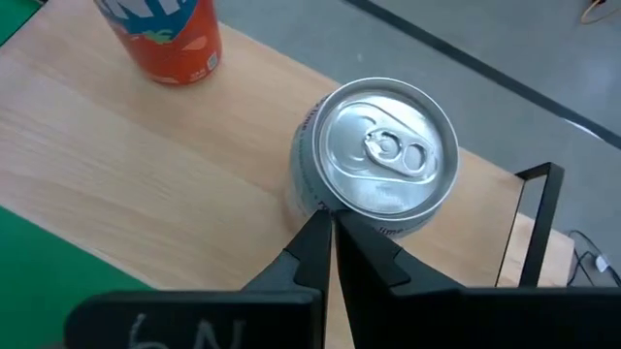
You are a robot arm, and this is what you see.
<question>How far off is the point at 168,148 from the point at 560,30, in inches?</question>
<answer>85.3 inches</answer>
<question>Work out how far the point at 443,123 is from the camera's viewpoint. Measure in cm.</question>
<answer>12.5 centimetres</answer>
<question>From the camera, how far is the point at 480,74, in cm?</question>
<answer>151.5 centimetres</answer>
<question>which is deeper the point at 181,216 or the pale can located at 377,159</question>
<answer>The point at 181,216</answer>
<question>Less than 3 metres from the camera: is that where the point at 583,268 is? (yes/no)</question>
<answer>Yes</answer>
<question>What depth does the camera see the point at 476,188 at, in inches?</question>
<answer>9.8 inches</answer>
